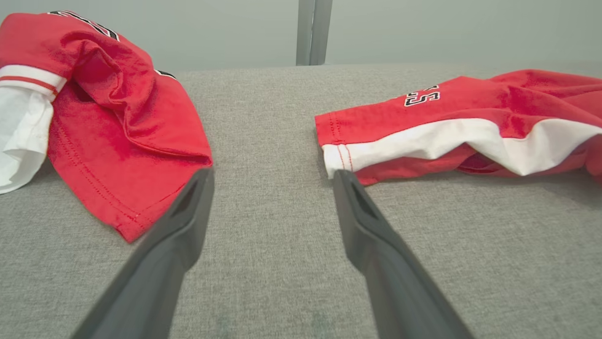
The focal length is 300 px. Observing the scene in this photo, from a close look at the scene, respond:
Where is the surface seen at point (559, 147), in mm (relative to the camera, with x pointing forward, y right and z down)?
(216, 173, -15)

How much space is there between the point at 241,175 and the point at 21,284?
0.146m

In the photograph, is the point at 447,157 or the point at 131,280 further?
the point at 447,157

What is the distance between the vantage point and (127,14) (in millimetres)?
548

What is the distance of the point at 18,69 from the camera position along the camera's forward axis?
0.189m

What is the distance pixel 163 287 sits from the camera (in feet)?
0.218

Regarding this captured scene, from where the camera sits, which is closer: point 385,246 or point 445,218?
point 385,246

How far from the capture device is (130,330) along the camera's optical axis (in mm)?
56

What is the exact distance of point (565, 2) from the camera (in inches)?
28.95

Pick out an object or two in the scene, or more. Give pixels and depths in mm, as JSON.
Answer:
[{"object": "shorts", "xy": [486, 110], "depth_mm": 226}]

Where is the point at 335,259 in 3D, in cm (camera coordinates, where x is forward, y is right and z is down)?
(17.8, 2.0, 5.2)

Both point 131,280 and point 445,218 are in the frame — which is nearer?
point 131,280

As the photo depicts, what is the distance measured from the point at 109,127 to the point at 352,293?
210 millimetres

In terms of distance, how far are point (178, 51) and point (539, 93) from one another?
2.022 ft

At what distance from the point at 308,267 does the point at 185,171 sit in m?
0.110

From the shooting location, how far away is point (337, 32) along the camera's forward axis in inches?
26.77

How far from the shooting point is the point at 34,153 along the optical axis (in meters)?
0.180

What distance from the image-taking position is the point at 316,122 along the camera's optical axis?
0.825 ft
